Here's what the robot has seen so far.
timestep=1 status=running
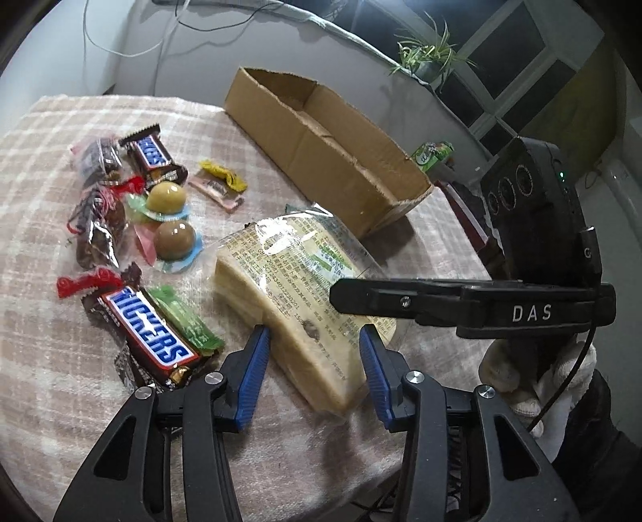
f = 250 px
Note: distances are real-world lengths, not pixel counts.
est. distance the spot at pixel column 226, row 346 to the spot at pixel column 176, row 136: 8.2 in.
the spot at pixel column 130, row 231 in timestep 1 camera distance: 5.0 in.
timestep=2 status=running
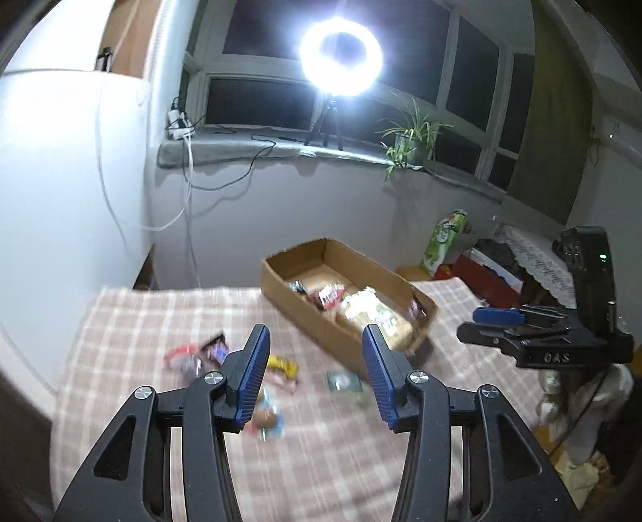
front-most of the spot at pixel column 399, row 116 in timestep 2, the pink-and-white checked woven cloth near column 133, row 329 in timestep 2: The pink-and-white checked woven cloth near column 133, row 329 in timestep 2.
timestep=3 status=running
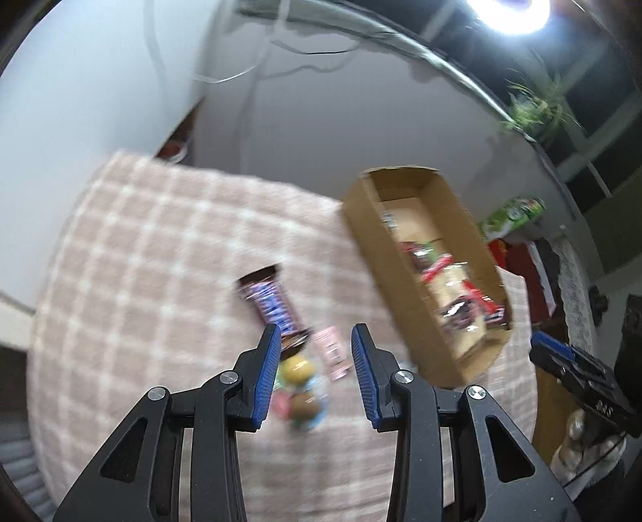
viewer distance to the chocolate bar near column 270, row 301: 8.1 in.
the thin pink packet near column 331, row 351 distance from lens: 8.8 in.
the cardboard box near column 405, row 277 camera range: 9.0 in.
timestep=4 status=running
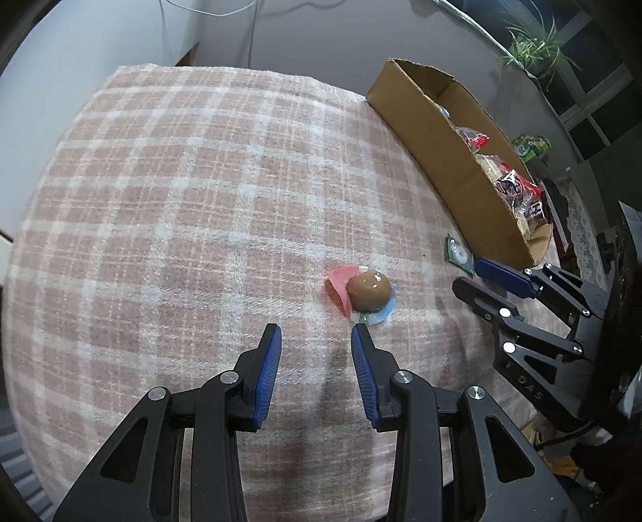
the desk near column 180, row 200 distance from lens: 5.4 in.
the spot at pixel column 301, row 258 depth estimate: 6.1 in.
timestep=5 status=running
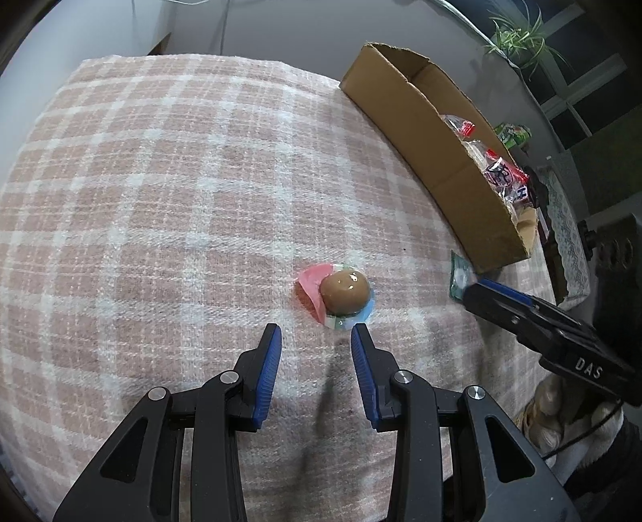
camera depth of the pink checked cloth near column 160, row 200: 4.6 in.
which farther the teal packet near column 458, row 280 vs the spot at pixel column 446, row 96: The spot at pixel column 446, row 96.
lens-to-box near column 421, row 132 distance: 6.9 in.
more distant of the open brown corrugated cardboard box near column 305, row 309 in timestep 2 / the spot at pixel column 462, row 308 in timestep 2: The spot at pixel column 462, row 308 in timestep 2.
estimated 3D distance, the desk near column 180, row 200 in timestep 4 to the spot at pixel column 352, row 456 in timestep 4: 7.8 in.
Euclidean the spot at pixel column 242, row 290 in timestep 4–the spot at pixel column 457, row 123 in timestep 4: 14.7 in.
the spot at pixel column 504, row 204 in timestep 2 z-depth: 38.7 in.
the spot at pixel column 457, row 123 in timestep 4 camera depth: 11.1 in.
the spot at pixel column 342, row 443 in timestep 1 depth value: 4.9 in.
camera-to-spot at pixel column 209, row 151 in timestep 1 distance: 8.1 in.
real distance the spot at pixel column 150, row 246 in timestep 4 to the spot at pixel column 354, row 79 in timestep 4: 27.1 in.
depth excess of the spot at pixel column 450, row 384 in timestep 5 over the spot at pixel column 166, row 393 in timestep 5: 3.9 in.
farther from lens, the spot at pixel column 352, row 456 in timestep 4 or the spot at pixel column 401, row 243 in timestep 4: The spot at pixel column 401, row 243 in timestep 4.
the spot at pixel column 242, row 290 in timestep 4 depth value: 5.3 in.
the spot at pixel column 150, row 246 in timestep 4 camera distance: 4.8 in.
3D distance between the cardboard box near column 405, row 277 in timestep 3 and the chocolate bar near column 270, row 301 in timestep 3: 5.1 in.
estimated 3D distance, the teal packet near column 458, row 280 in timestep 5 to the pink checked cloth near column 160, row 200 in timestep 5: 9.3 in.
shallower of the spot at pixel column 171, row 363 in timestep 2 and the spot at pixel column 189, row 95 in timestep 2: The spot at pixel column 171, row 363 in timestep 2.
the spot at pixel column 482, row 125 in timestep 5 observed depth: 9.4 in.
